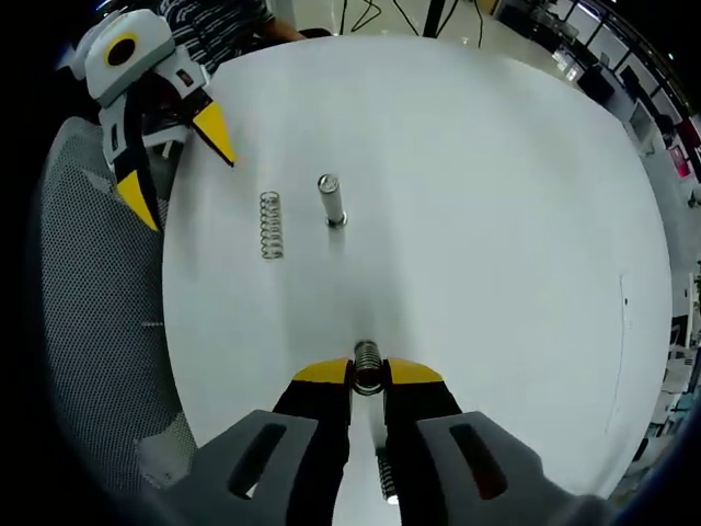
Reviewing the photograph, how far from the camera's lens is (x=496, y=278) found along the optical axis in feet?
0.55

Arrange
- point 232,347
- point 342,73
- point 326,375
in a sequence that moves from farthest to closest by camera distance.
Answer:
point 342,73 → point 232,347 → point 326,375

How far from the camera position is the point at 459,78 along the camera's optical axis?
0.22 metres

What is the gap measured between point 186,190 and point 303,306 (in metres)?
0.17

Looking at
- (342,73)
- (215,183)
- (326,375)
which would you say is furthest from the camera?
(342,73)

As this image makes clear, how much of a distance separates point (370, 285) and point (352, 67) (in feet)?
0.87

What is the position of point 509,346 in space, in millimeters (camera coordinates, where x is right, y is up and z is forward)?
(125, -72, 155)

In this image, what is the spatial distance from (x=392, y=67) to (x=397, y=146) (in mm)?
147

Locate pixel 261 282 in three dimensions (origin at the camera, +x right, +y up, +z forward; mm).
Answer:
(-73, -16, 163)

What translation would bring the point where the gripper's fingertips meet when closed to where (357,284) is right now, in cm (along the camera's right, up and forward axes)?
(-0.5, 4.5, 3.8)

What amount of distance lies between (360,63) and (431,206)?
0.22m

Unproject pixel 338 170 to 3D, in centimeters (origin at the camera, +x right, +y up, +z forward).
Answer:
(-1.7, 7.5, 18.2)

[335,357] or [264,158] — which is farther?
[264,158]

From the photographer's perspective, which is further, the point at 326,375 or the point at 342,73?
the point at 342,73

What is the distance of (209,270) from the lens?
6.46 inches

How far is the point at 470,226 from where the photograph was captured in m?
0.17

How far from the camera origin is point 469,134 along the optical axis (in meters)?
0.20

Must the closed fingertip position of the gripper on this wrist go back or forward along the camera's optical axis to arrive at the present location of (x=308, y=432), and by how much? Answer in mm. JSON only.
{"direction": "back", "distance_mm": 74}

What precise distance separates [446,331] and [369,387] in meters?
0.08

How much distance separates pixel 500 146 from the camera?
0.20 metres

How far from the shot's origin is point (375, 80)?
0.690ft

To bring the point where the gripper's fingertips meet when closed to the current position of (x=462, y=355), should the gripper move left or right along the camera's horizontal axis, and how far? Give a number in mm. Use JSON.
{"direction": "right", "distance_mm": 75}

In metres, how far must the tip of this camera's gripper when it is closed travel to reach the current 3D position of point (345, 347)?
0.03

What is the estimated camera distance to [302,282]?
0.537 ft

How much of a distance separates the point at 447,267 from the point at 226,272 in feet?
0.57

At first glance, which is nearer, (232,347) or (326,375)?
(326,375)

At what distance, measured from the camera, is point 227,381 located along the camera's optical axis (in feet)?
0.48
